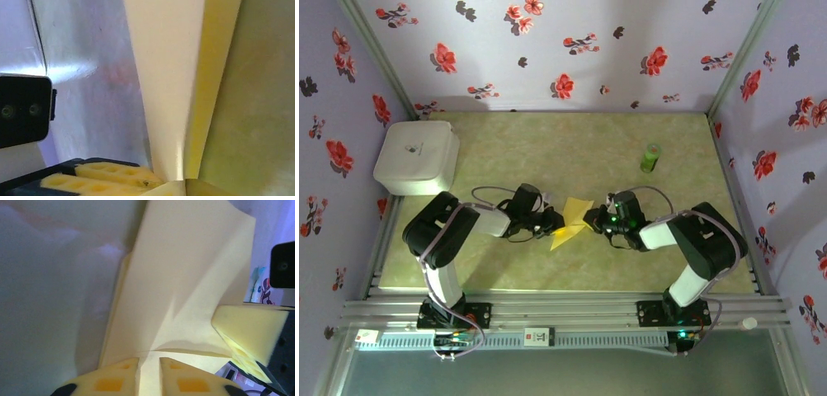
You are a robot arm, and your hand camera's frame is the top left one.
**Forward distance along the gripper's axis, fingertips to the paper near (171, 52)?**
approximately 2.0 inches

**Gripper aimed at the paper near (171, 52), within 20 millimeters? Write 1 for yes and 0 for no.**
0

